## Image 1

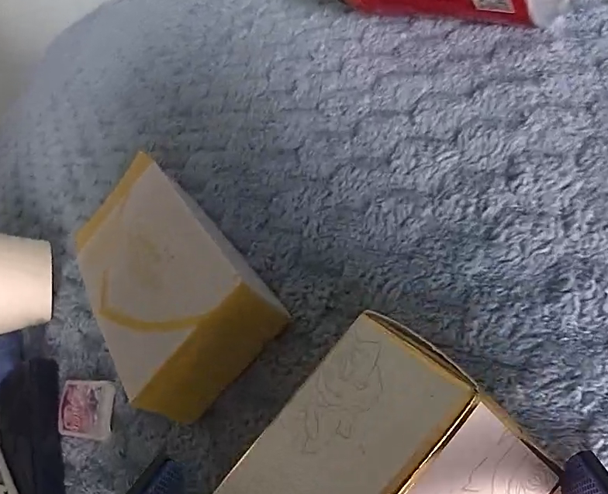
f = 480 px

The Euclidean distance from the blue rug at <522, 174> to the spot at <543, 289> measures 4.9 centimeters.
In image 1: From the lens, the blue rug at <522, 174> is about 16.5 centimeters away.
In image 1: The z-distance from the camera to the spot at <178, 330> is 16.5 centimeters.
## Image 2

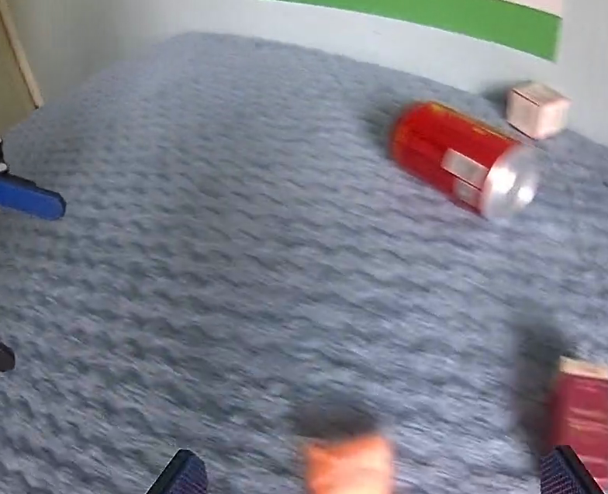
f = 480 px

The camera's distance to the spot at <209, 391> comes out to 26.0 centimeters.
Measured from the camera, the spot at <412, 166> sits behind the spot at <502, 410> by 12.6 centimeters.
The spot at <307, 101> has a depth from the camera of 49.9 centimeters.
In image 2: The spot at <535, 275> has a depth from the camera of 28.4 centimeters.
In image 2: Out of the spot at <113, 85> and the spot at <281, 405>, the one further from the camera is the spot at <113, 85>.
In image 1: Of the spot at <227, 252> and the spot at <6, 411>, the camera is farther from the spot at <6, 411>.
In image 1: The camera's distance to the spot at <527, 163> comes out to 16.6 centimeters.
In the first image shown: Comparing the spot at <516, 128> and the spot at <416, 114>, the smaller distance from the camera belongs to the spot at <516, 128>.
